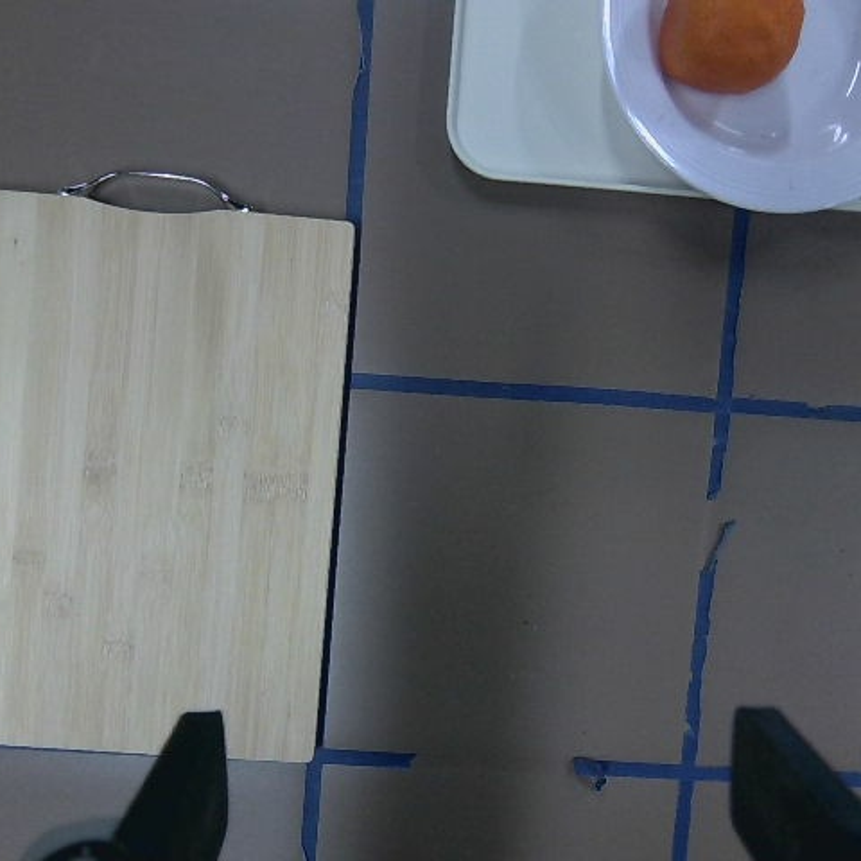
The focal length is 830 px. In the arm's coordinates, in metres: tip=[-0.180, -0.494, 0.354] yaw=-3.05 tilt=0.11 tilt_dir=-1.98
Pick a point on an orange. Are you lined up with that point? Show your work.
Orange: pixel (718, 45)
Where the gripper would land: (400, 517)
Offset right in the image ~ 0.176 m
Offset up in the image ~ 0.262 m
Image right, in the arm's axes = (cos(yaw), sin(yaw)) = (cos(-3.05), sin(-3.05)) = (-0.996, -0.091)
Image up, in the arm's axes = (-sin(yaw), cos(yaw)) = (0.091, -0.996)
Move = offset right * image right + offset up * image up = 0.176 * (-0.996, -0.091) + 0.262 * (0.091, -0.996) = (-0.151, -0.277) m
Target = tip + move = (-0.180, -0.494) + (-0.151, -0.277) = (-0.331, -0.771) m
Length of the move = sqrt((-0.151)**2 + (-0.277)**2) = 0.315 m
Lined up (within 0.02 m)? 0.315 >= 0.02, so no
